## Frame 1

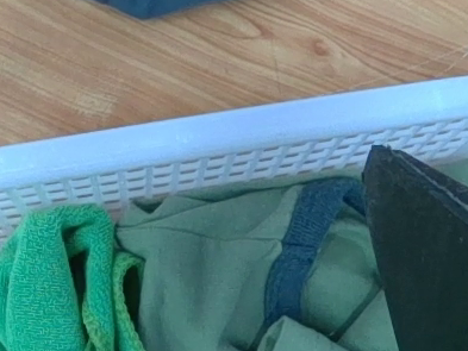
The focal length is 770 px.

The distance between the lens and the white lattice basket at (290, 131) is 28 centimetres.
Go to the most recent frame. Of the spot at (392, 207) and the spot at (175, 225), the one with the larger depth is the spot at (175, 225).
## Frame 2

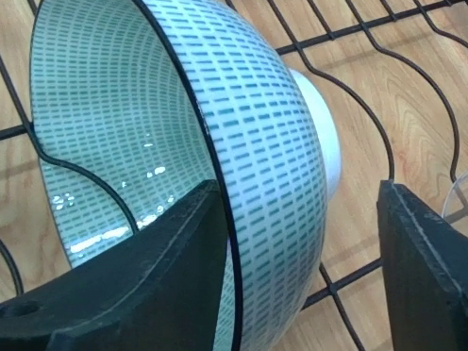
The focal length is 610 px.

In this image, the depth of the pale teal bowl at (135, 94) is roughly 19 centimetres.
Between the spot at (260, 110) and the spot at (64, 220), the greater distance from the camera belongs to the spot at (64, 220).
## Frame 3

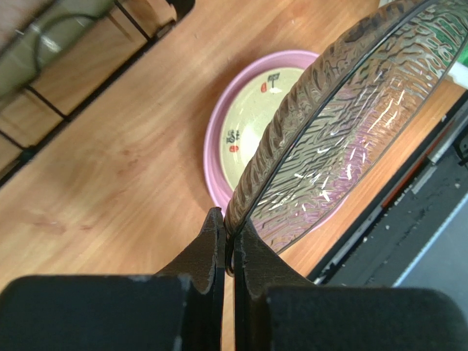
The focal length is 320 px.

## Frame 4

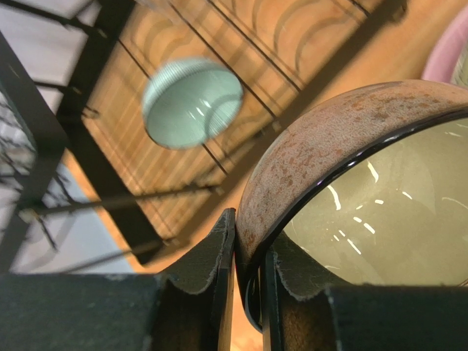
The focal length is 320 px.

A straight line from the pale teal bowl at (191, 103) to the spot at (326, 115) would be 26 centimetres long.
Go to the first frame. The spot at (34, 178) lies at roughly 27 centimetres from the camera.
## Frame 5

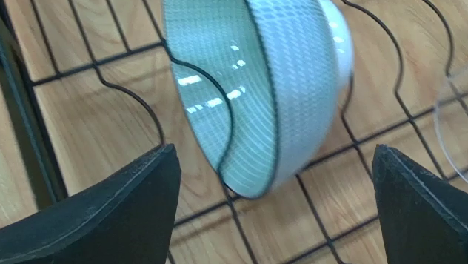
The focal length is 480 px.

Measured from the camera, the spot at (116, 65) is 27 centimetres away.
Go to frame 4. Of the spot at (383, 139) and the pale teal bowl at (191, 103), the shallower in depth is the spot at (383, 139).
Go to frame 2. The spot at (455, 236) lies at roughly 10 centimetres from the camera.
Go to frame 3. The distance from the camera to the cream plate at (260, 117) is 33 centimetres.
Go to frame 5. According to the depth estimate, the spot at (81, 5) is 28 centimetres from the camera.
